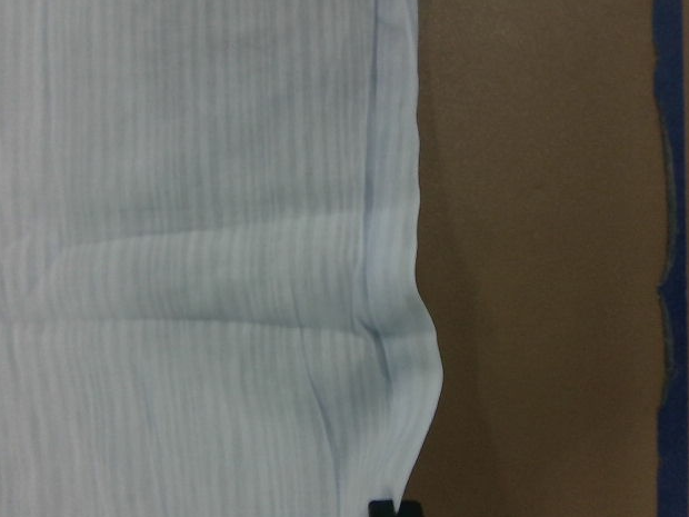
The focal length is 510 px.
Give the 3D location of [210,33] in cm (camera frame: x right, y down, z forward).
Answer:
(-4.7, -7.9, 18.0)

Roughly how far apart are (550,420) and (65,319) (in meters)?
0.170

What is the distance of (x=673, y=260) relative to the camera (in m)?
0.167

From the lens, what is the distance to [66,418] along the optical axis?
0.182m

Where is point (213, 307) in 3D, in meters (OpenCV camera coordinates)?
(-0.045, 0.017, 0.178)

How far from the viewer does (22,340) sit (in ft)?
0.603

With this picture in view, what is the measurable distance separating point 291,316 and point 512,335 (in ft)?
0.244

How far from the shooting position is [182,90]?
18.1 centimetres

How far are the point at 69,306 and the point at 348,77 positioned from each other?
126mm

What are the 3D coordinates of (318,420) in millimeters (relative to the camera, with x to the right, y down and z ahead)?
(-9, 55, 174)

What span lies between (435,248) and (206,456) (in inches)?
4.17

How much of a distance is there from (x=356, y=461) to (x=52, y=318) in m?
0.117

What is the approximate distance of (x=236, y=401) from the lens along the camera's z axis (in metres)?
0.177

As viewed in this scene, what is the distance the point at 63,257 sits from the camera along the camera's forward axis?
18.3cm

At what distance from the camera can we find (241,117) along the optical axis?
0.586 ft

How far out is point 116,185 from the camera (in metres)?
0.182

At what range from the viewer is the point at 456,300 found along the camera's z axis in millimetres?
172

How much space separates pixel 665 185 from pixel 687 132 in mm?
19
